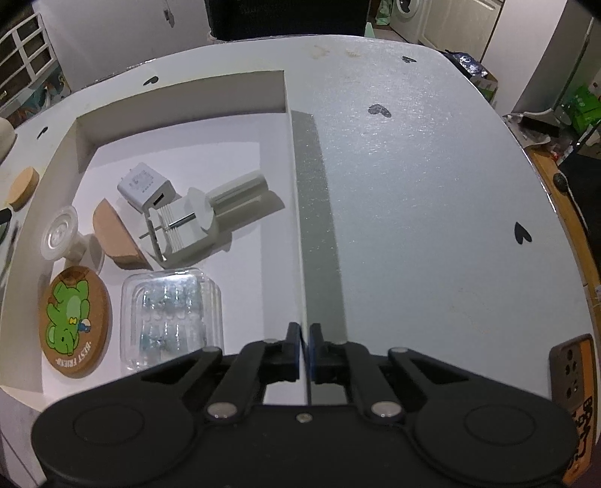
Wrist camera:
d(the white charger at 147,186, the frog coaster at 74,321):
133 millimeters.
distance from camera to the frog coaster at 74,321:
171 millimeters.
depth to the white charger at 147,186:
205 millimeters.
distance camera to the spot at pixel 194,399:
61 millimeters.
